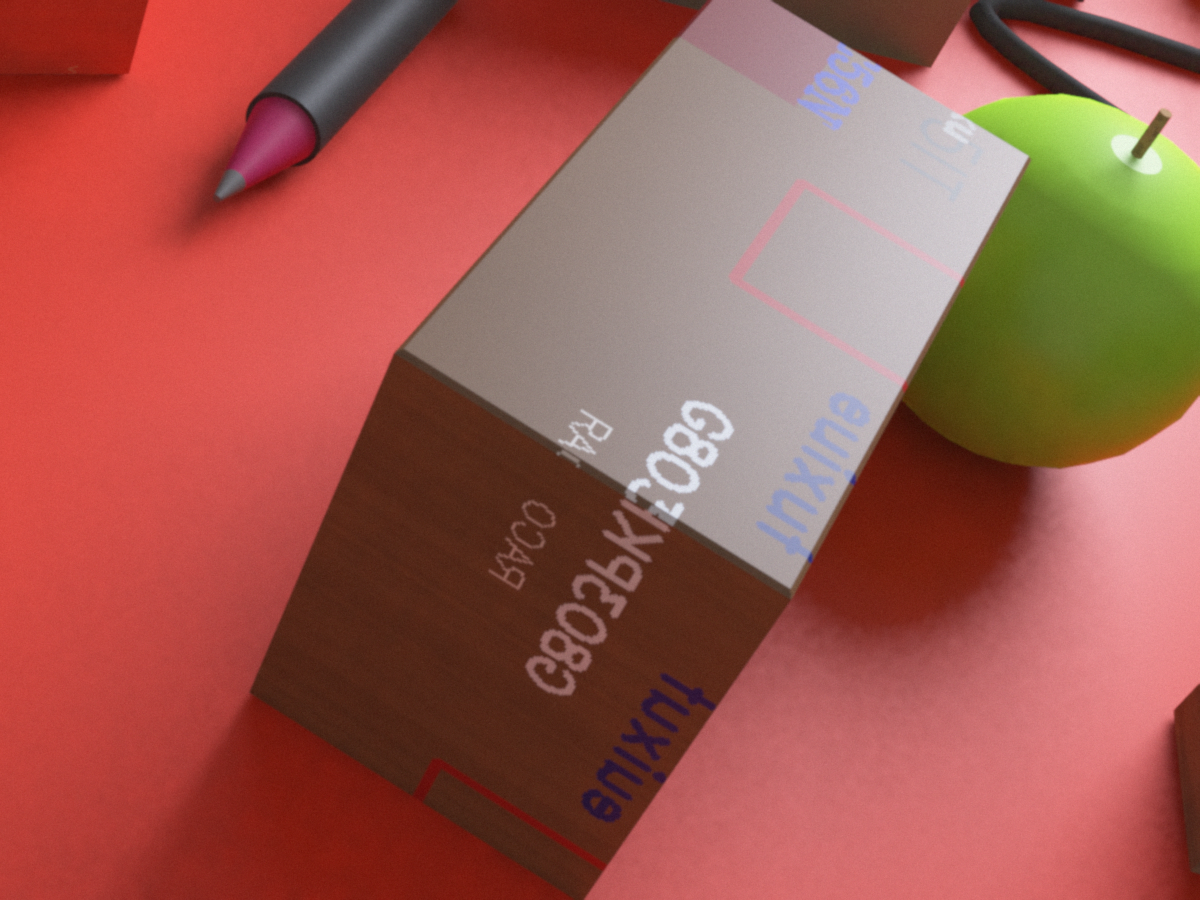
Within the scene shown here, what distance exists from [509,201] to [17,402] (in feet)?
0.384

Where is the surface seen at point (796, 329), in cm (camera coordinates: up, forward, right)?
(1.7, 30.7, 2.8)

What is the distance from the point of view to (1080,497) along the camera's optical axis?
1.417 feet

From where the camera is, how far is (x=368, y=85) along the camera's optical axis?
16.50 inches

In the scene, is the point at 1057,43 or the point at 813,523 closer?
the point at 813,523

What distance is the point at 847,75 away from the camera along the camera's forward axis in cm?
35.6

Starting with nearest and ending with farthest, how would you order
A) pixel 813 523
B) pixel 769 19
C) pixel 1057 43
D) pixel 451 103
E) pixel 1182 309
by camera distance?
pixel 813 523 → pixel 769 19 → pixel 1182 309 → pixel 451 103 → pixel 1057 43

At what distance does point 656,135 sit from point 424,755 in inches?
3.89

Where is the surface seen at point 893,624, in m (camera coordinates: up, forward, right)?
(-0.031, 0.389, 0.053)

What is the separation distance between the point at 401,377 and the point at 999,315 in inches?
5.73

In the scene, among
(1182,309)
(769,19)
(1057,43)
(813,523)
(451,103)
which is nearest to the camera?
(813,523)

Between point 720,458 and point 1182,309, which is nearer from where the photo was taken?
point 720,458

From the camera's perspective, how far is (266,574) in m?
0.345

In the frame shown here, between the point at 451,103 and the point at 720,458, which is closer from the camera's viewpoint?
the point at 720,458

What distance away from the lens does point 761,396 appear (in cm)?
29.5

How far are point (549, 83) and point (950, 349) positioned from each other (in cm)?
11.6

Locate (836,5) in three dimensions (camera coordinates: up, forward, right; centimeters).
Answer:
(10.3, 50.2, 5.5)

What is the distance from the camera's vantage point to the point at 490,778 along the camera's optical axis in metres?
0.316

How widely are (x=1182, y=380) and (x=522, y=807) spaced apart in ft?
0.510

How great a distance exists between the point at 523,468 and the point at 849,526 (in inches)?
5.36

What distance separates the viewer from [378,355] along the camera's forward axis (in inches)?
15.23

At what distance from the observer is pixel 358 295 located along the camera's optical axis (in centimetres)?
39.5

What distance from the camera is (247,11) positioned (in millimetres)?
438
